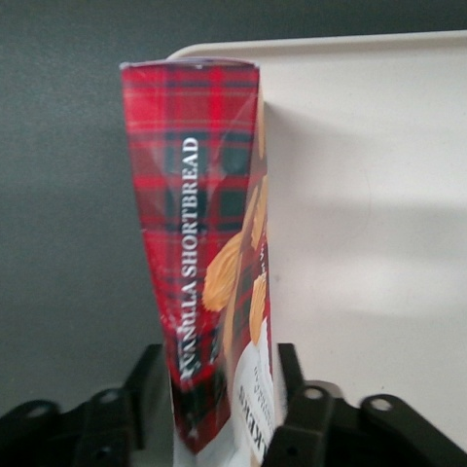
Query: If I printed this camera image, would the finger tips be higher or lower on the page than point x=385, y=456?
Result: higher
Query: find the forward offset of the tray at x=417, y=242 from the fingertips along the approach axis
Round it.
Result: 6 cm
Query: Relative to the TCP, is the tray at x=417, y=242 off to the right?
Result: yes
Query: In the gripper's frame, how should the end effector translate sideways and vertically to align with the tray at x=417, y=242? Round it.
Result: right 11 cm, up 4 cm
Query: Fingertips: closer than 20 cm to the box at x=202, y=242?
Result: yes
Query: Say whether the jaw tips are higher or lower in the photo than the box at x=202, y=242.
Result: lower
